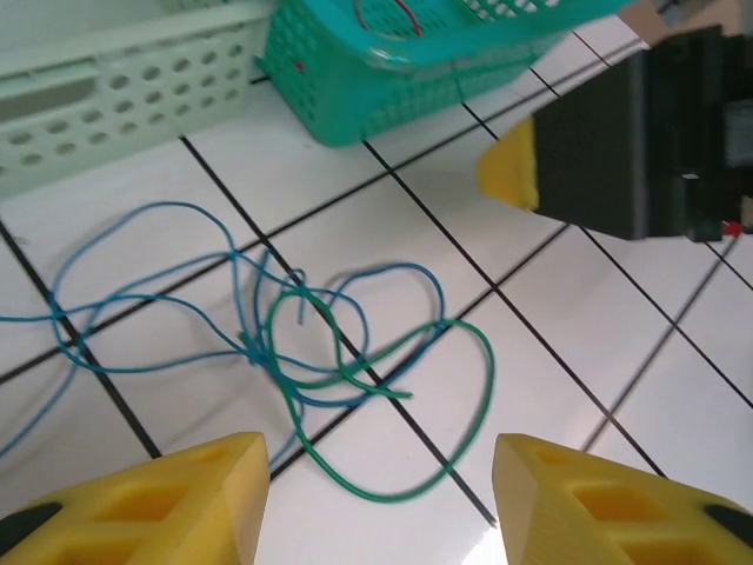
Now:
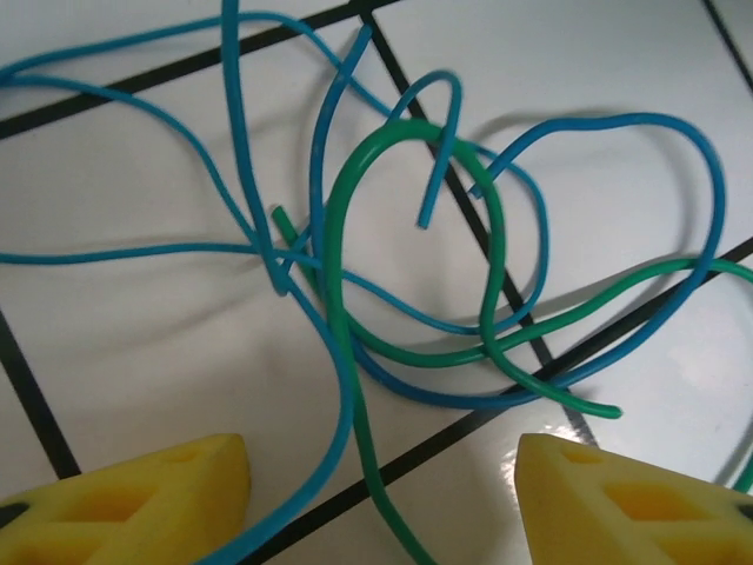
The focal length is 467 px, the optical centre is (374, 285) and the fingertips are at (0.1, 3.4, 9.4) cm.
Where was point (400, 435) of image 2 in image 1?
[315, 423]
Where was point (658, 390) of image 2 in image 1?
[432, 383]
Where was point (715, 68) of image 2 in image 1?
[429, 235]
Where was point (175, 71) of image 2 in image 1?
[184, 281]
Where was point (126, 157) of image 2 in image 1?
[167, 322]
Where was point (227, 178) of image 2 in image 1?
[217, 323]
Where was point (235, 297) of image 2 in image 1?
[231, 376]
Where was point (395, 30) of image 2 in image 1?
[280, 246]
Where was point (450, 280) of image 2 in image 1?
[322, 350]
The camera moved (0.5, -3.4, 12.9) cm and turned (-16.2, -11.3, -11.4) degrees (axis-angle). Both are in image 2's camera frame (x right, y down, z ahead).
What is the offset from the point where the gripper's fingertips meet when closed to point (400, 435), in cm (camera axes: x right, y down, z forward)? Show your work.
In image 1: (315, 423)
Lens distortion: small
Corrected for the turn = (315, 423) rotated by (16.2, 11.3, 11.4) degrees = (396, 282)
Disparity in y = 282 - 435 = -153 px
Pixels from centre = 282 - 285 = -3 px
Depth = (focal length * move down - pixels from centre * move ahead) / disparity = (467 * (-3.4) - (-3) * 12.9) / (-153) = (-1587.8 - (-38.7)) / (-153) = -1549.1 / (-153) = 10.1 cm
Right of the camera = (x - centre x) * depth / focal length = (400 - 374) * 10.1 / 467 = 0.6 cm
Down from the camera = (y - centre y) * depth / focal length = (435 - 285) * 10.1 / 467 = 3.2 cm
Offset = (right, down, depth) - fingertips = (0.6, 3.2, 10.1) - (0.1, 3.4, 9.4) = (0.5, -0.2, 0.7) cm
Between the fingers? maybe
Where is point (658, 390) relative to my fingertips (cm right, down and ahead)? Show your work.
In image 1: (432, 383)
Lens distortion: small
Corrected for the turn = (432, 383) rotated by (16.2, 11.3, 11.4) degrees = (519, 270)
Disparity in x = 519 - 658 = -139 px
Pixels from centre = 519 - 374 = 145 px
Depth = (focal length * move right - pixels from centre * move ahead) / disparity = (467 * 0.5 - 145 * 12.9) / (-139) = (233.5 - 1870.5) / (-139) = -1637 / (-139) = 11.8 cm
Right of the camera = (x - centre x) * depth / focal length = (658 - 374) * 11.8 / 467 = 7.2 cm
Down from the camera = (y - centre y) * depth / focal length = (390 - 285) * 11.8 / 467 = 2.7 cm
Offset = (right, down, depth) - fingertips = (7.2, 2.7, 11.8) - (0.1, 3.4, 9.4) = (7.1, -0.7, 2.4) cm
Between the fingers? no
